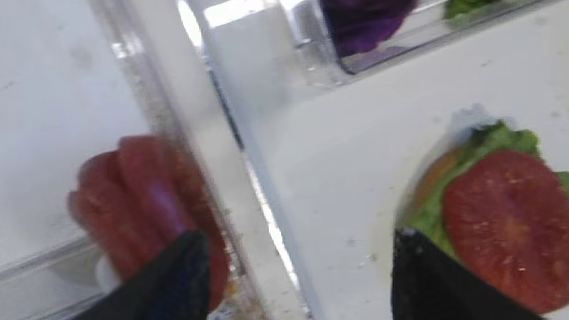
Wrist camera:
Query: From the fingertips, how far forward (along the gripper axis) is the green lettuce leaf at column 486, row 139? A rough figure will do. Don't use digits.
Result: twelve centimetres
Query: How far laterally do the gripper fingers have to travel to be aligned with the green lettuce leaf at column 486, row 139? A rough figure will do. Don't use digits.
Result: ten centimetres to the right
